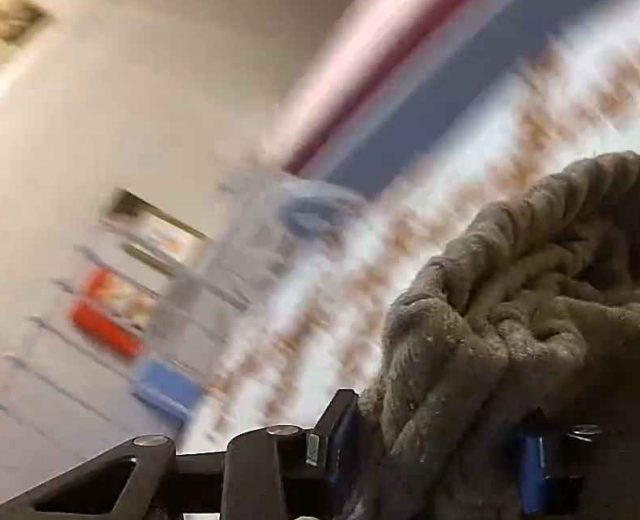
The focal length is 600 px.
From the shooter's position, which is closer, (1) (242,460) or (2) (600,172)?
(1) (242,460)

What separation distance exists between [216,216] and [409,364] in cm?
290.0

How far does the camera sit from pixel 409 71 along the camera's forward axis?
1256 millimetres

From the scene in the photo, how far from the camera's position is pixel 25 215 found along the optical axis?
99.16 inches

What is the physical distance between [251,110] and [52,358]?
1796 mm

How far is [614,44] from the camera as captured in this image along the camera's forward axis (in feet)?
1.492

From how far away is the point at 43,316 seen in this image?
2.354m

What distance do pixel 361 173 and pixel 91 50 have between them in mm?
2283

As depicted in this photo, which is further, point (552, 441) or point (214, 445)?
point (214, 445)

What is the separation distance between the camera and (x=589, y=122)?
1.395 feet

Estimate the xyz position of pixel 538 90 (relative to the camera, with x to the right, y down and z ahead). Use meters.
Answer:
(0.210, -0.169, 0.545)

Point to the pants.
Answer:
(538, 283)

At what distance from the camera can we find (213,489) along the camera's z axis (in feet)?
0.300

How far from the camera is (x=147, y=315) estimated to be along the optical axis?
242.9cm

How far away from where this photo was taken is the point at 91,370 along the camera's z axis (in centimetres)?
237.4

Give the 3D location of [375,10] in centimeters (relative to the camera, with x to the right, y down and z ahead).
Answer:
(14.7, -75.5, 170.9)

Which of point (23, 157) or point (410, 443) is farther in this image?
point (23, 157)

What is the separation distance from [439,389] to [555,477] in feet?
0.121
